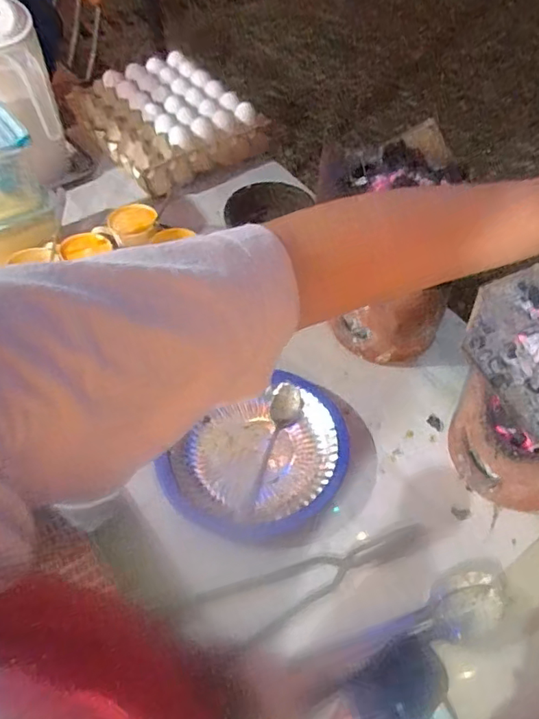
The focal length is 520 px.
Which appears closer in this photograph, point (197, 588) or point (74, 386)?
point (74, 386)

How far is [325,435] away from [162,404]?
1.487ft

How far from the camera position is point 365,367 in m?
0.824

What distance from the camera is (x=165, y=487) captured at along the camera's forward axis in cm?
68.0

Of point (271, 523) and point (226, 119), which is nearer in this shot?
point (271, 523)

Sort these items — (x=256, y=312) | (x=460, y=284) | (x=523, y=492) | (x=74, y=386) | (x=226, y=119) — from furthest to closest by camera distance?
(x=226, y=119), (x=460, y=284), (x=523, y=492), (x=256, y=312), (x=74, y=386)

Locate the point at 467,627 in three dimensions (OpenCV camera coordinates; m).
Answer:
(0.234, 0.317, 0.570)

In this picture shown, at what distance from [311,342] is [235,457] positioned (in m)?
0.232

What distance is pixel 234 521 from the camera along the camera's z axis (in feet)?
2.152

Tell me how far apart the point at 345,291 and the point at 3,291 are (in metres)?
0.188

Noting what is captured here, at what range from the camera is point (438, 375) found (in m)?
0.799

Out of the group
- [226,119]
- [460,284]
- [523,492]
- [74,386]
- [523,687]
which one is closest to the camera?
[74,386]

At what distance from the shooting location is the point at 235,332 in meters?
0.292

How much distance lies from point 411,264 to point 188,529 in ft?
1.528

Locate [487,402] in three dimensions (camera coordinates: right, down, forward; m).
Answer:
(0.263, 0.053, 0.607)

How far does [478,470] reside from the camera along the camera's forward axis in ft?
2.232

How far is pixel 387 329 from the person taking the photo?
75.5cm

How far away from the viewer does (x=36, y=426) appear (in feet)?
0.778

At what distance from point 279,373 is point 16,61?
0.638 m

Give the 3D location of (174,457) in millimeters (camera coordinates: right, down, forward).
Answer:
(-126, 133, 701)

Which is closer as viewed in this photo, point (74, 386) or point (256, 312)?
point (74, 386)

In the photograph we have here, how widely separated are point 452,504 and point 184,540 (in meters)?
0.357

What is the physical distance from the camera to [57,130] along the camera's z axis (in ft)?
3.323
